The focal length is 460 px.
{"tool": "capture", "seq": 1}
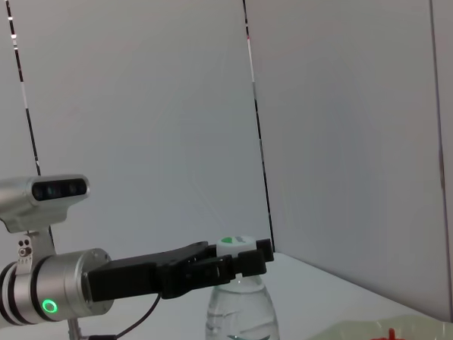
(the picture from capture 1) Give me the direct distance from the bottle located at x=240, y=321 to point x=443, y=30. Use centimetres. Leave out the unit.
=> 39.4
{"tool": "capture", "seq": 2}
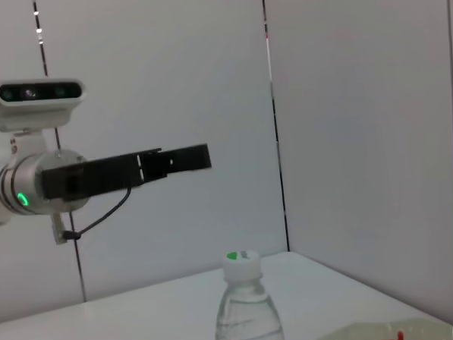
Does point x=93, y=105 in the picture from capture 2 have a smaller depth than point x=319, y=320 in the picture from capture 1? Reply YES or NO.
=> NO.
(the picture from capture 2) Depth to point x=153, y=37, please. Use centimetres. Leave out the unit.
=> 82.1
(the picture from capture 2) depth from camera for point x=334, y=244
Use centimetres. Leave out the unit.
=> 81.7
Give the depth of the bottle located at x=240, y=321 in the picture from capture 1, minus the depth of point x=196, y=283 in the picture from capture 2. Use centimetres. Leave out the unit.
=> -45.5
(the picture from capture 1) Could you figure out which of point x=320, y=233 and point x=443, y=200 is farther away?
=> point x=320, y=233
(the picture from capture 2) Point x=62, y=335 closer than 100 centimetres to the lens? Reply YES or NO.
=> YES.
